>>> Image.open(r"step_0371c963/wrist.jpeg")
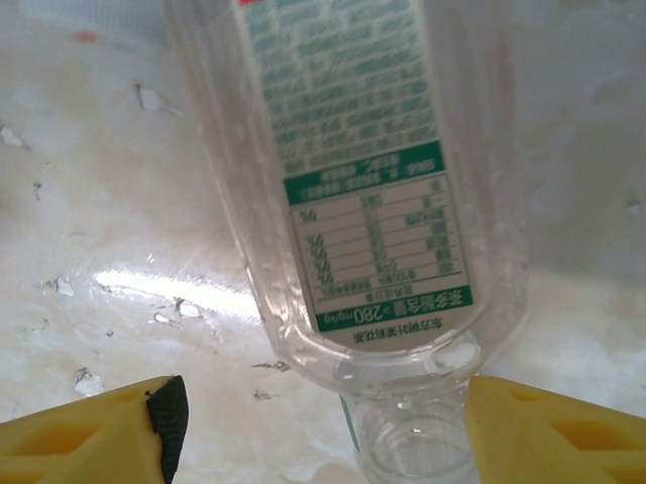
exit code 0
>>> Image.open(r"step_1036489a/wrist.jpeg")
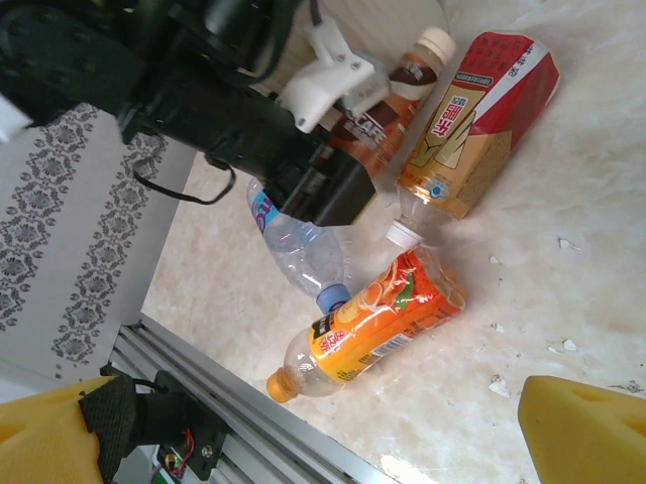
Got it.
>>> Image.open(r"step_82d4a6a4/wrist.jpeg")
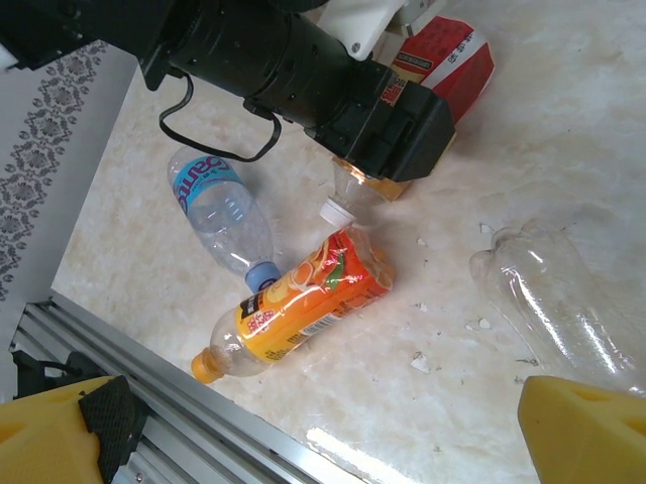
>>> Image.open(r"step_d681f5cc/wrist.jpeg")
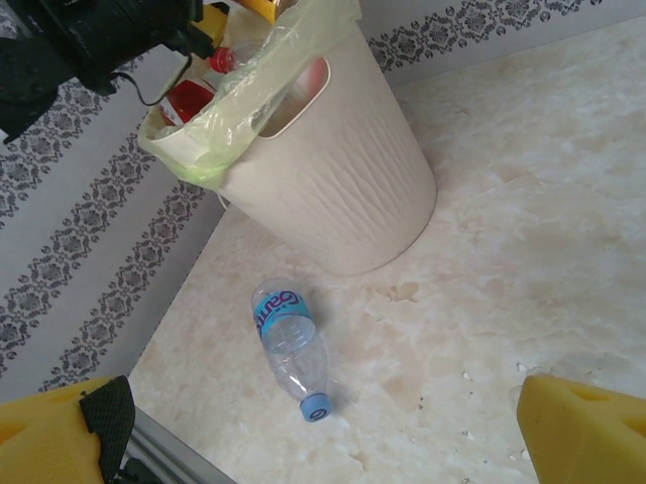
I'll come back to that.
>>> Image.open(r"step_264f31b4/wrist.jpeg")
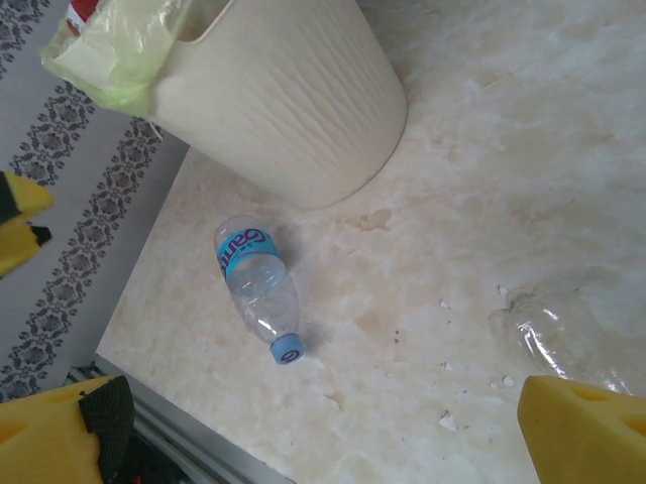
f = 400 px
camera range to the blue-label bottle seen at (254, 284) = 43.0 cm.
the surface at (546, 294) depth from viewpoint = 30.2 cm.
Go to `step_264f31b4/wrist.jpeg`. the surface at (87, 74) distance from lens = 29.7 cm.
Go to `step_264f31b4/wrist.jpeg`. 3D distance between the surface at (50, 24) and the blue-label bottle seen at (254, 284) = 63.6 cm.
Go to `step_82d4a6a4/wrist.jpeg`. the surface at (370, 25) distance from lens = 22.7 cm.
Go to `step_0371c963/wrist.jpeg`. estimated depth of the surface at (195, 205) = 13.2 cm.
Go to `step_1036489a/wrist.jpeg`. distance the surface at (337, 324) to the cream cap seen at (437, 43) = 27.9 cm.
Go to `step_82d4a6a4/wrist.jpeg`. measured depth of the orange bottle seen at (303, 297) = 30.8 cm.
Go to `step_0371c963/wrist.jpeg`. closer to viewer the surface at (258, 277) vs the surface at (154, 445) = The surface at (154, 445).
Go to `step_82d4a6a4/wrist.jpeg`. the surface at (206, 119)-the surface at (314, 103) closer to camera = The surface at (314, 103).
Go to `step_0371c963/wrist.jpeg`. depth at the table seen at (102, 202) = 13.5 cm.
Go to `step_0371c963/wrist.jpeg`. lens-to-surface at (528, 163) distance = 12.0 cm.
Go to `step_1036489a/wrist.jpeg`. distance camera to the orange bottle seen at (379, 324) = 30.8 cm.
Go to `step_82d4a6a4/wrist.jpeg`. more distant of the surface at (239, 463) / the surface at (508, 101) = The surface at (239, 463).
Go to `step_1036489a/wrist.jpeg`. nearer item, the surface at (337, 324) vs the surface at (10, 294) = The surface at (337, 324).
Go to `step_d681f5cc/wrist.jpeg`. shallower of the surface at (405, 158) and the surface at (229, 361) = The surface at (405, 158).
